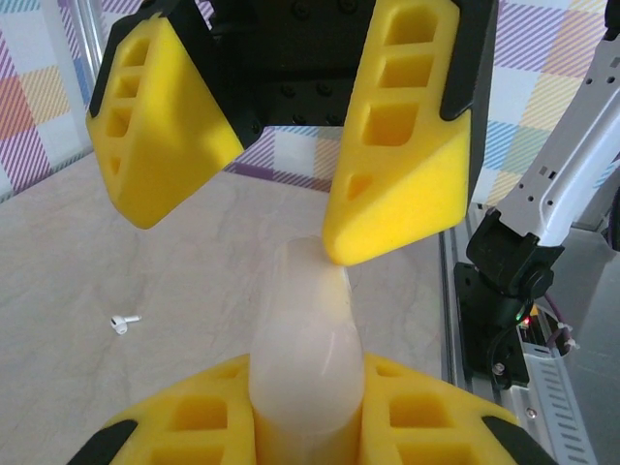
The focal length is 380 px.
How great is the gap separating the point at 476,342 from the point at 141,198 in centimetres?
45.4

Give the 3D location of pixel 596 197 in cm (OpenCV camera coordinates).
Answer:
(50.8, -6.4, 65.5)

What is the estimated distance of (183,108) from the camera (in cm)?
12.4

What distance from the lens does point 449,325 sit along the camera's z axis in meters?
0.492

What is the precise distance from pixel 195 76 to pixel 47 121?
749mm

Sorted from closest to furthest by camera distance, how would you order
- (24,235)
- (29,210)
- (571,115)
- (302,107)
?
(302,107), (571,115), (24,235), (29,210)

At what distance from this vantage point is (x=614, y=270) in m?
0.608

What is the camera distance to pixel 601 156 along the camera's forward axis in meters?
0.345

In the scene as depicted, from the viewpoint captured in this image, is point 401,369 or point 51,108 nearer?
point 401,369

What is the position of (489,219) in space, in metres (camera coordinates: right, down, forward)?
(0.210, -0.016, 0.429)

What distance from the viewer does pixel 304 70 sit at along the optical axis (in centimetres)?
14.1

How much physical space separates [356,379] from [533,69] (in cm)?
71.2

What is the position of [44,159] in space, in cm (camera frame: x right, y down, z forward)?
(-49.3, -14.1, 71.3)

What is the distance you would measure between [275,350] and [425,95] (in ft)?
0.189

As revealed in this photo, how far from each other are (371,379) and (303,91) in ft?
0.372

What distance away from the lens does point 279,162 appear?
81.5 cm

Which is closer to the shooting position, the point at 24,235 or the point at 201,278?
the point at 201,278

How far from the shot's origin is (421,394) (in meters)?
0.067

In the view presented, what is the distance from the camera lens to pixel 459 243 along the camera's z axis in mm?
637

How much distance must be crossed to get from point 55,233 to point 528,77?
30.86 inches

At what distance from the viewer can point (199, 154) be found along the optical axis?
0.134m

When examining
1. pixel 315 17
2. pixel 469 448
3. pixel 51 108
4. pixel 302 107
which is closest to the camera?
pixel 469 448
